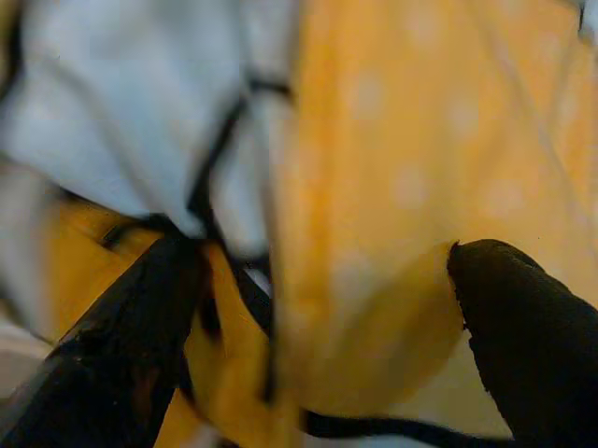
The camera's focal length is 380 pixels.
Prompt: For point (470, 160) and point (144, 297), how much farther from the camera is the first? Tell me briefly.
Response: Taking point (144, 297) as the reference, point (470, 160) is farther away by 1.3 inches.

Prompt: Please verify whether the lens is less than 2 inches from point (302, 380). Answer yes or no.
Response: No

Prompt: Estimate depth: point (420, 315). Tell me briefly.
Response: In this image, the depth of point (420, 315) is roughly 4.1 inches.

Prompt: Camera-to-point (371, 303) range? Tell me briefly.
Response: In camera coordinates, point (371, 303) has a depth of 3.9 inches.

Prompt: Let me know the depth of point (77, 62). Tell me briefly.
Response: The range from the camera to point (77, 62) is 3.3 inches.

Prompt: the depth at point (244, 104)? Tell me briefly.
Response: The depth of point (244, 104) is 3.6 inches.

